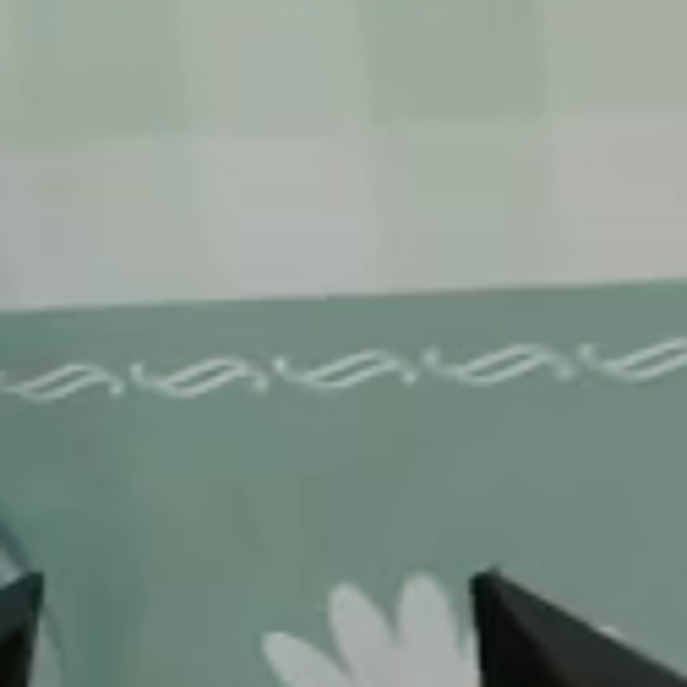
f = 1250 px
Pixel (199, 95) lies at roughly 30.1 cm from the camera.
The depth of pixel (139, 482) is 32.4 cm.
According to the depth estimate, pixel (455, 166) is 30.4 cm from the camera.
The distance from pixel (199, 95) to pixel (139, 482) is 10.1 cm.
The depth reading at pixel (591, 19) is 29.7 cm.
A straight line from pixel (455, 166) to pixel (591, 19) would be 4.5 cm long.
